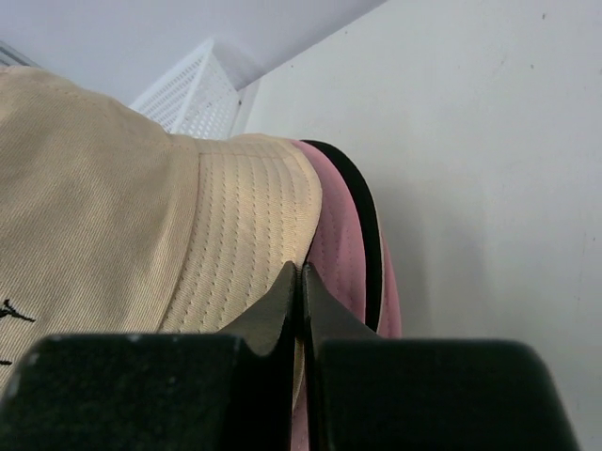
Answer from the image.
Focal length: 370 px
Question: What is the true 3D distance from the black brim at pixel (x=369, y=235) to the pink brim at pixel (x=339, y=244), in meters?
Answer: Approx. 0.015 meters.

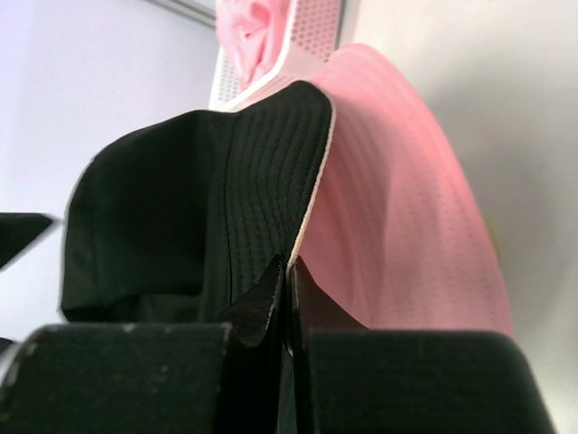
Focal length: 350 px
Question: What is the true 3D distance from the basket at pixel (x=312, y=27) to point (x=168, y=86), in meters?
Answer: Approx. 0.449 meters.

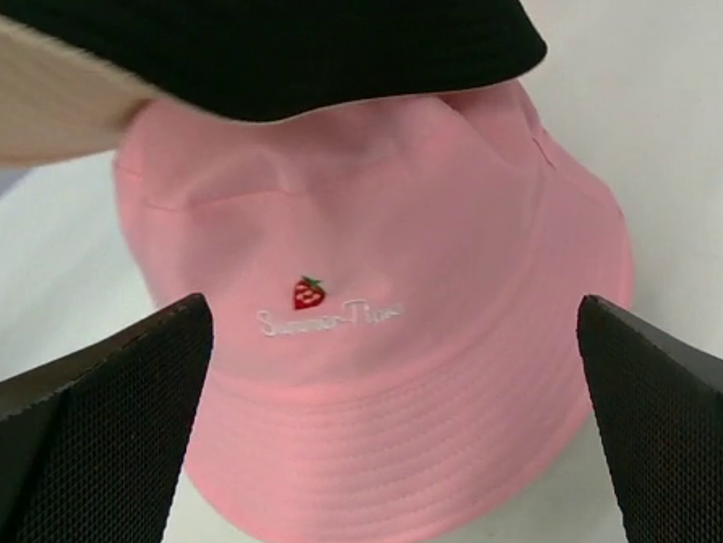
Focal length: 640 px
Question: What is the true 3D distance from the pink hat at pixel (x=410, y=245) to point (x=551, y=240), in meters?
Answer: Approx. 0.087 meters.

